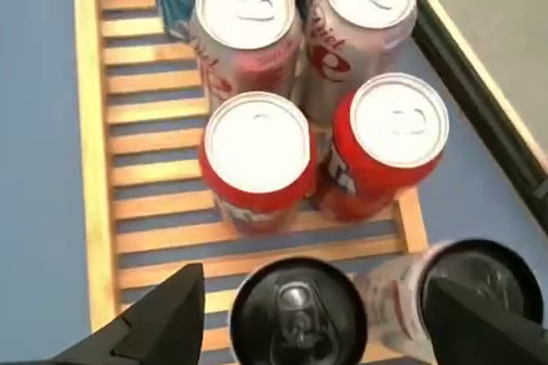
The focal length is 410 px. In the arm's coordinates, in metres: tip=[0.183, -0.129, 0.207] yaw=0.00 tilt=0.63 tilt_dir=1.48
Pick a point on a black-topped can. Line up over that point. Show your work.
Black-topped can: pixel (295, 321)
Where the gripper would land: (306, 310)
Offset right in the image ≈ -0.005 m
Offset up in the image ≈ -0.005 m
Image right, in the arm's axes = (cos(yaw), sin(yaw)) = (cos(0.00), sin(0.00)) = (1.000, 0.000)
Image up, in the arm's axes = (-sin(yaw), cos(yaw)) = (0.000, 1.000)
Move = offset right × image right + offset up × image up = -0.005 × (1.000, 0.000) + (-0.005) × (0.000, 1.000) = (-0.005, -0.005) m
Goal = tip + move = (0.183, -0.129) + (-0.005, -0.005) = (0.178, -0.134) m
Length of the move = √((-0.005)² + (-0.005)²) = 0.007 m
Lined up before moving (within 0.02 m)? 0.007 < 0.02, so yes
